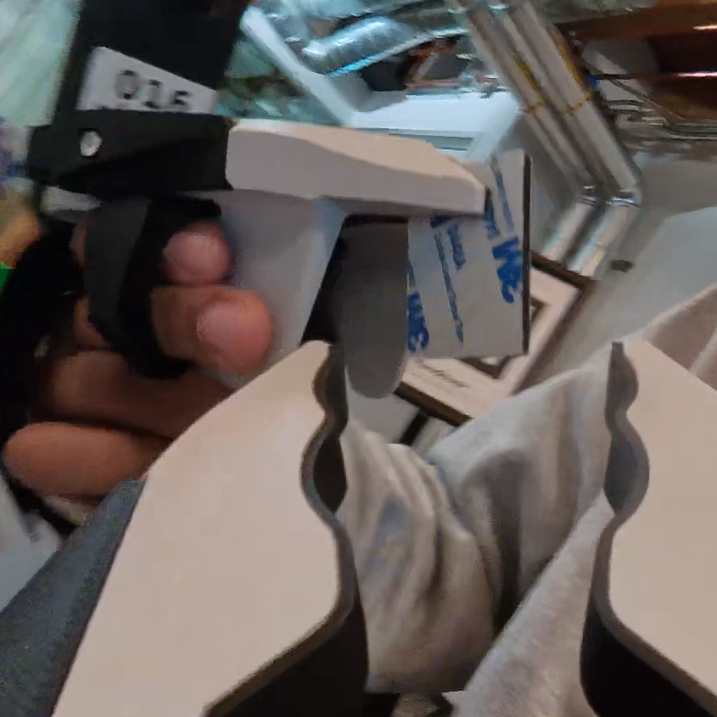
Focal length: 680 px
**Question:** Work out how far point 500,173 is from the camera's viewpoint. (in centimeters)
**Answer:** Approximately 13.6 cm.

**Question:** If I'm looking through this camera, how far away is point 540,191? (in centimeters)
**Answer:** The camera is 352.1 cm from point 540,191.

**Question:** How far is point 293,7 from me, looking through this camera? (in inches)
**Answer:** Its depth is about 160.1 in.

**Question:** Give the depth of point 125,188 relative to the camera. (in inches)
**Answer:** Approximately 6.9 in.

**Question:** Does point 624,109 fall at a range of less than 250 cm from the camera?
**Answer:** no

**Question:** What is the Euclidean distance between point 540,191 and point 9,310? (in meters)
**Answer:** About 3.587 m apart.

